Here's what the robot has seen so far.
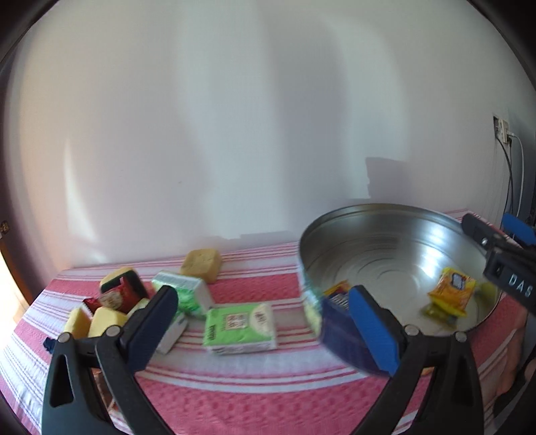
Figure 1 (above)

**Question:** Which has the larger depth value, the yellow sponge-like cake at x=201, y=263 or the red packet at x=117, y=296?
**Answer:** The yellow sponge-like cake.

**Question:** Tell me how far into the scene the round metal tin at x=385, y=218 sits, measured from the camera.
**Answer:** 276 mm.

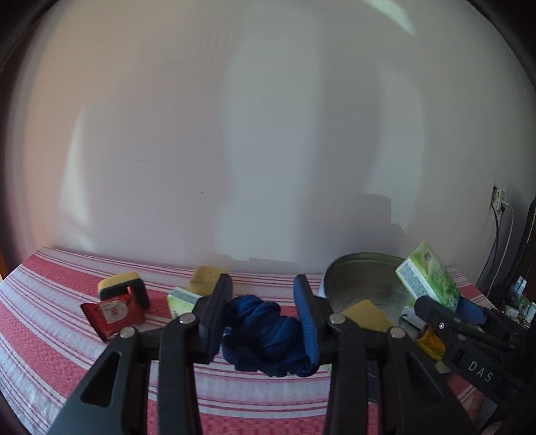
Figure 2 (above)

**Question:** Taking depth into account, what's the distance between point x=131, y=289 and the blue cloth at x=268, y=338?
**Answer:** 185 mm.

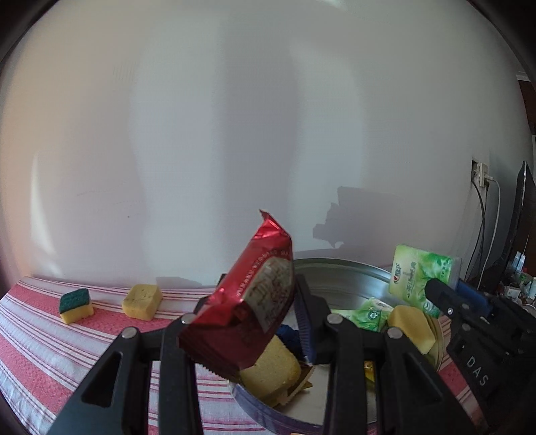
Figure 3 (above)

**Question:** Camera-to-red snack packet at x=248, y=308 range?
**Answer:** 73 mm.

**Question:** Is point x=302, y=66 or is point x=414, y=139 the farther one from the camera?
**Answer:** Point x=414, y=139.

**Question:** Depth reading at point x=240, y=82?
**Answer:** 226 mm.

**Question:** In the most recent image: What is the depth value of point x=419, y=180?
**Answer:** 323 mm.

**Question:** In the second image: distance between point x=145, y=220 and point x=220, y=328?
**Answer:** 309 mm.

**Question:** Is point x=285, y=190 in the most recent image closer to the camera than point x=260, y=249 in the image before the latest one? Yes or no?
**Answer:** Yes.

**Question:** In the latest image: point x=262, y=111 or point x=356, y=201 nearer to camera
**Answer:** Point x=262, y=111.

